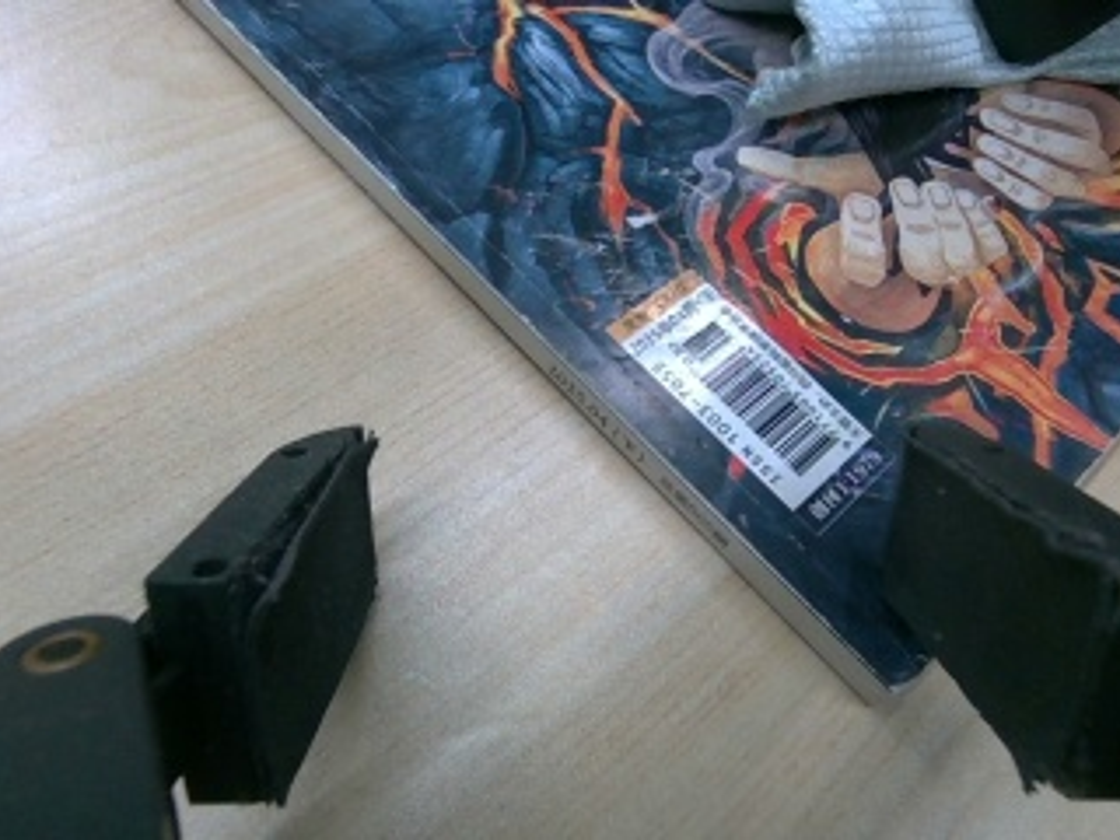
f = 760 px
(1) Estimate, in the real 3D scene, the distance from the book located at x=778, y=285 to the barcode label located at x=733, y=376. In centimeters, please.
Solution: roughly 2.1 cm
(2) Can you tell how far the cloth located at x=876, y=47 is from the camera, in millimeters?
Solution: Looks like 143 mm.
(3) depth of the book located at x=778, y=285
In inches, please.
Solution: Looks like 5.0 in.
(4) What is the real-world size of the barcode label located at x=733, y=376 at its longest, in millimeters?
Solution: Around 38 mm, longest side.
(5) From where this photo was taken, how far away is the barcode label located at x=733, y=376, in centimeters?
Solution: Roughly 11.6 cm.
